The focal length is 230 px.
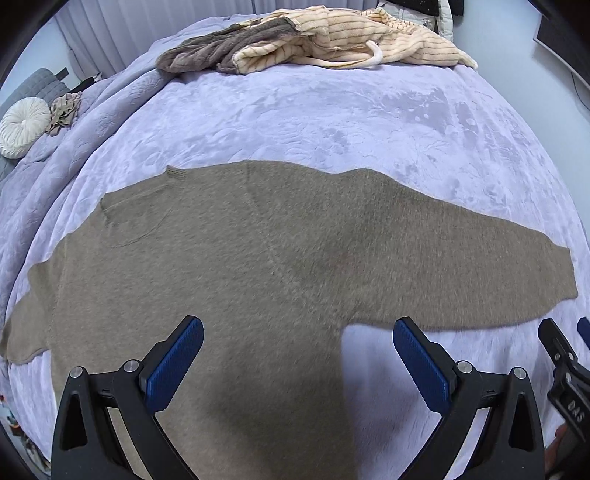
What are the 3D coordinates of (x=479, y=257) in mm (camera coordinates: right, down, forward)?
(189, 6, 181)

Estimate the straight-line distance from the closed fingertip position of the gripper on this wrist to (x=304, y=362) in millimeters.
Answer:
57

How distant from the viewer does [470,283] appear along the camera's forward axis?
172mm

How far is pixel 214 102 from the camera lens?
30.0 centimetres

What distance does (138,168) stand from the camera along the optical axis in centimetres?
25.6

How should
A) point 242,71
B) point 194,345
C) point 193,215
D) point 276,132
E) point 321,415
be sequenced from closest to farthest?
point 194,345
point 321,415
point 193,215
point 276,132
point 242,71

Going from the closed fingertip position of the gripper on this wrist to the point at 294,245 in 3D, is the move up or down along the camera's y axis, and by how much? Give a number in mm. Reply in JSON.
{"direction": "up", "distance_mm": 41}

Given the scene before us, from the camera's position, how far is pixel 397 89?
0.922 feet

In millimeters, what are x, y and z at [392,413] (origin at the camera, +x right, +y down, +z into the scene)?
(76, 127, 135)

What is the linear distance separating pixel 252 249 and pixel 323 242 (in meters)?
0.06

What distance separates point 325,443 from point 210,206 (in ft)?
0.80

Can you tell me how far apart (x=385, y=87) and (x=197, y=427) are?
0.50 metres

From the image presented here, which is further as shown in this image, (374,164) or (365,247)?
(374,164)

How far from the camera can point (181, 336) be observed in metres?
0.08

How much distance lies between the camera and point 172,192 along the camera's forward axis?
0.24m

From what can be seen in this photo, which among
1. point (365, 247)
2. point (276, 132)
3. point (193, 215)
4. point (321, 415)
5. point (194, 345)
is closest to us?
point (194, 345)

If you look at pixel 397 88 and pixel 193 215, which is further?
pixel 397 88

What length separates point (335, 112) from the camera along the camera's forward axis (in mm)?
256

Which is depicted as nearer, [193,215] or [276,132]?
[193,215]

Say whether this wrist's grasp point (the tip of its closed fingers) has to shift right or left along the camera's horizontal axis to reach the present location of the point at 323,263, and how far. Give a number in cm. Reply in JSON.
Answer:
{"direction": "right", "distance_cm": 2.3}

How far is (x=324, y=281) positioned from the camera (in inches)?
7.39

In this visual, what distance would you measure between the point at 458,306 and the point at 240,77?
1.571 feet

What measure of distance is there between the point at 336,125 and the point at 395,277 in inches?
7.63

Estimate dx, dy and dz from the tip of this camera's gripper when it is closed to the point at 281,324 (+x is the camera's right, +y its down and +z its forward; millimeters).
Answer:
(-12, 23, 46)

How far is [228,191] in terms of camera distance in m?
0.23

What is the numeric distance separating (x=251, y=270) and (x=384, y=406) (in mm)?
161

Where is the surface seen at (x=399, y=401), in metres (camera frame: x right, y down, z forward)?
(0.081, 0.118, 0.138)
